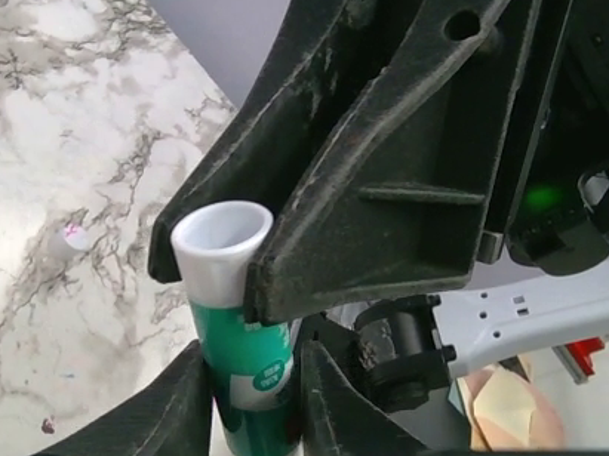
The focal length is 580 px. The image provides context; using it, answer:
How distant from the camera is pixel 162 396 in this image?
0.331 feet

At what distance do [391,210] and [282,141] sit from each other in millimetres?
32

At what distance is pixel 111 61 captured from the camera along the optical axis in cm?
55.3

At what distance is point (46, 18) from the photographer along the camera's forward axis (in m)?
0.508

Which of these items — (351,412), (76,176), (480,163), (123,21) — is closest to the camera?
(351,412)

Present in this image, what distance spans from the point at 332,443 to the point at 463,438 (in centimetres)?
75.3

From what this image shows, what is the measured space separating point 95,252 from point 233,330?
0.346 meters

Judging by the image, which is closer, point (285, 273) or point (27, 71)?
point (285, 273)

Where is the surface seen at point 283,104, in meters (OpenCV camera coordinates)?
(-0.005, -0.028, 0.134)

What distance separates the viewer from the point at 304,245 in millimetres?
114

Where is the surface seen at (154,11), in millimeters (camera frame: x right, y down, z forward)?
(-170, -244, 672)

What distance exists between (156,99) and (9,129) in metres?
0.183

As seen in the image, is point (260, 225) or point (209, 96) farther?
point (209, 96)

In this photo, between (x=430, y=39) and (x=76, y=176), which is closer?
(x=430, y=39)

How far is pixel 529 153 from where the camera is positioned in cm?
16.9

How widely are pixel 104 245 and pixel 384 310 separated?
231 mm

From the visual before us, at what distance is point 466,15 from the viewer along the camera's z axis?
0.137m

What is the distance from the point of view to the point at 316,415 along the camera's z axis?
0.094 m

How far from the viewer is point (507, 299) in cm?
46.0

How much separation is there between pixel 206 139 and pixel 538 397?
652mm

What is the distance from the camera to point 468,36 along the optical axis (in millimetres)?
138

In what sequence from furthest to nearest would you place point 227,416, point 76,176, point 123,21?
point 123,21
point 76,176
point 227,416

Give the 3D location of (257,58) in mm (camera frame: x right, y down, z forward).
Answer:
(-56, -196, 693)
